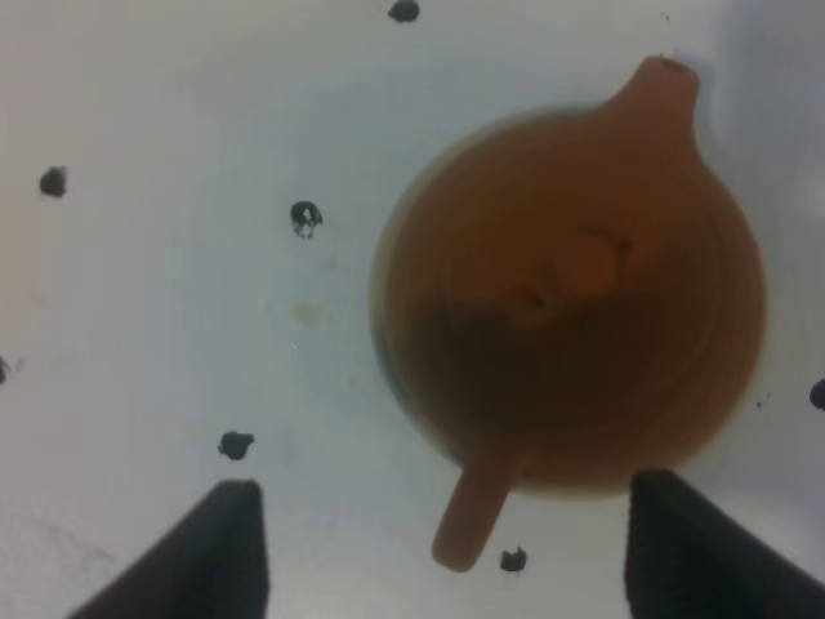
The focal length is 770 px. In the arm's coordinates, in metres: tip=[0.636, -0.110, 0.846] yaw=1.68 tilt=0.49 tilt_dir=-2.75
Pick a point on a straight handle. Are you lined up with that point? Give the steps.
Straight handle: at (472, 517)
Going straight down, the gripper lands at: (465, 472)
Offset right in the image: about 0.002 m
Offset up in the image: about -0.009 m
Image right, in the arm's axes = (cos(yaw), sin(yaw)) = (cos(1.68), sin(1.68)) = (-0.109, 0.994)
Image up, in the arm's axes = (-sin(yaw), cos(yaw)) = (-0.994, -0.109)
Move = offset right * image right + offset up * image up = 0.002 * (-0.109, 0.994) + (-0.009) * (-0.994, -0.109) = (0.009, 0.003) m
New position = tip + move = (0.636, -0.110) + (0.009, 0.003) = (0.645, -0.107) m
Length of the move = sqrt(0.009^2 + 0.003^2) = 0.009 m
Lined up (within 0.02 m)? 0.009 < 0.02, so yes
